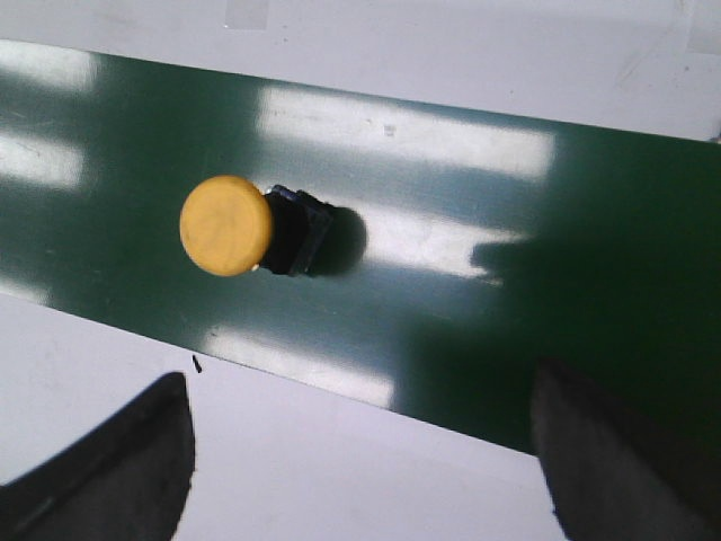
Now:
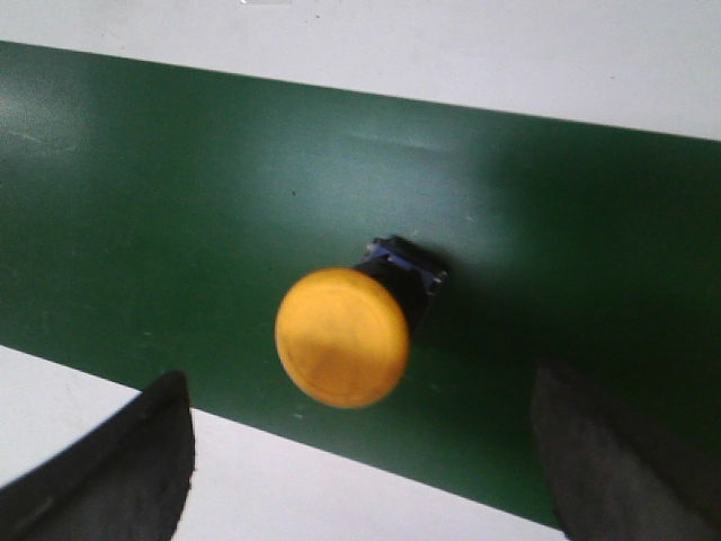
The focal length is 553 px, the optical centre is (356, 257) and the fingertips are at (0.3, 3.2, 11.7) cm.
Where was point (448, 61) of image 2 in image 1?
[385, 76]
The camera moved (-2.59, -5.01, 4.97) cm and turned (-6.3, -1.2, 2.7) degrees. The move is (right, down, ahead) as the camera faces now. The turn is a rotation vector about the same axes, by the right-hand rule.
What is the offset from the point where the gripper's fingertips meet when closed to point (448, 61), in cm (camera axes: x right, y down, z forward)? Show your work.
In image 1: (385, 76)
Lens distortion: small
With the camera's turn undone = (385, 76) rotated by (6.3, 1.2, -2.7) degrees = (388, 4)
Parallax in x = 388 - 448 = -60 px
Pixels from centre = 388 - 356 = 32 px
Depth = (focal length · move right - pixels from centre · move ahead) / parallax = (553 · (-2.59) - 32 · 4.97) / (-60) = (-1432.27 - 159.04) / (-60) = -1591.31 / (-60) = 26.5 cm
Right of the camera = (x - centre x) · depth / focal length = (448 - 356) · 26.5 / 553 = 4.4 cm
Down from the camera = (y - centre y) · depth / focal length = (61 - 257) · 26.5 / 553 = -9.4 cm
Offset = (right, down, depth) - fingertips = (4.4, -9.4, 26.5) - (0.3, 3.2, 11.7) = (4.1, -12.6, 14.8) cm
Would closing now pinch that exact spot? no
